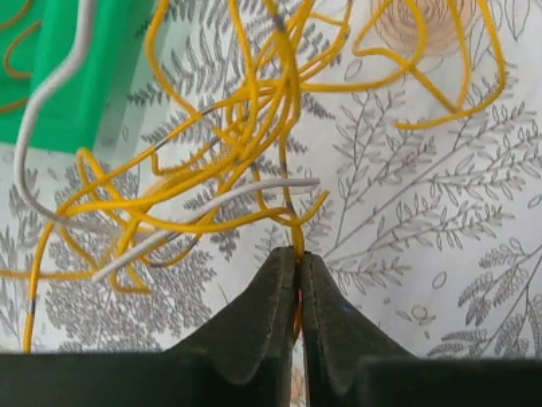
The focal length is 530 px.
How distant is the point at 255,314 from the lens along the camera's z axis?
95 mm

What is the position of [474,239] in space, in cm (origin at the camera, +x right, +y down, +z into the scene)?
(7.8, 1.4, 19.7)

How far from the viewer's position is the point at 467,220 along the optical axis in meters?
0.20

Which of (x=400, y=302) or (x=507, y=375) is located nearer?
(x=507, y=375)

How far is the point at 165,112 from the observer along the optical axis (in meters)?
0.24

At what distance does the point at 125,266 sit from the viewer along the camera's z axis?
0.27 m

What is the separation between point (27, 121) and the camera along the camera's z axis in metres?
0.21

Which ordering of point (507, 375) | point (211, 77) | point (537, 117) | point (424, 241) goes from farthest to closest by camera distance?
point (211, 77) > point (424, 241) > point (537, 117) > point (507, 375)

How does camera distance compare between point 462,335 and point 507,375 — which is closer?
point 507,375

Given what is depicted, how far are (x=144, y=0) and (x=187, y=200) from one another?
92 mm

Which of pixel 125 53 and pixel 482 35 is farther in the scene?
pixel 125 53

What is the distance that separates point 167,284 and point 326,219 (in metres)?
0.09

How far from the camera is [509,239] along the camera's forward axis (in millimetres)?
192

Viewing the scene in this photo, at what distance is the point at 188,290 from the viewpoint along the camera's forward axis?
259mm

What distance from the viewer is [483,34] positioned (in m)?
0.18

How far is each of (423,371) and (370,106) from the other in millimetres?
180

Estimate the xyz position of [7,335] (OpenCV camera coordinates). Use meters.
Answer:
(-0.157, 0.079, 0.323)

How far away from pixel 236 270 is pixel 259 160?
5.3cm

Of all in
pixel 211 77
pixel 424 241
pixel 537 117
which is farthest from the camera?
pixel 211 77

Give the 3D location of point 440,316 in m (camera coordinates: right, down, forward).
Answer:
(0.068, 0.045, 0.208)

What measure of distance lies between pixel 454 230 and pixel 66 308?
0.21 m

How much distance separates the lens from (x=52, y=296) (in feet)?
0.98

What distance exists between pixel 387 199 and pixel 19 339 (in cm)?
23.9
